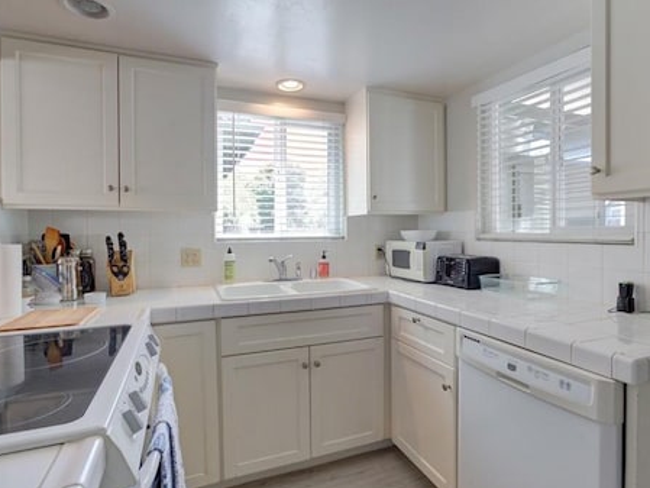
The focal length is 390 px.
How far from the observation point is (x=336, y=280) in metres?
2.47

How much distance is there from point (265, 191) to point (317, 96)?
0.71 metres

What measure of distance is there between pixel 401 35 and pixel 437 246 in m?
1.18

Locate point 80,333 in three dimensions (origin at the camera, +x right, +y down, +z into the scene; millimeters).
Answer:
(-799, 293, 1296)

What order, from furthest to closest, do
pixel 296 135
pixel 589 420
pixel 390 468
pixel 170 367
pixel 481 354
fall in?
pixel 296 135
pixel 390 468
pixel 170 367
pixel 481 354
pixel 589 420

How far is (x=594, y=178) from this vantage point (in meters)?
1.36

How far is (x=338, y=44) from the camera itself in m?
1.78

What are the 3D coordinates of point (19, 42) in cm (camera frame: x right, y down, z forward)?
(-131, -87, 169)

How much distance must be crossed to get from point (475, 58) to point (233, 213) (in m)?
1.61

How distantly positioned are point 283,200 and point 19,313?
57.3 inches

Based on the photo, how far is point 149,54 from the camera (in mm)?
1896

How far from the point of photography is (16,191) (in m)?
1.73

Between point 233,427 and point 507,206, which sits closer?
point 233,427

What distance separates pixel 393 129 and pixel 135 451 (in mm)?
2144

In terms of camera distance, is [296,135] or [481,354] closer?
[481,354]

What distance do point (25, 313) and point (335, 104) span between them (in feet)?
6.66

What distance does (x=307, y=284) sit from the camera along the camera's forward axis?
2.41 meters

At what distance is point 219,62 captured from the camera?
6.58 ft

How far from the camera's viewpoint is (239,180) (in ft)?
7.91

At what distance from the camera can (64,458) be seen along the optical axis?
60 cm

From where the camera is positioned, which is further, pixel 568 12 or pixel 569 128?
pixel 569 128

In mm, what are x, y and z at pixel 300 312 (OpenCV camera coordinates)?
(-115, 327, 1874)

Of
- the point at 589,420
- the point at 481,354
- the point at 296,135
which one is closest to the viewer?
the point at 589,420
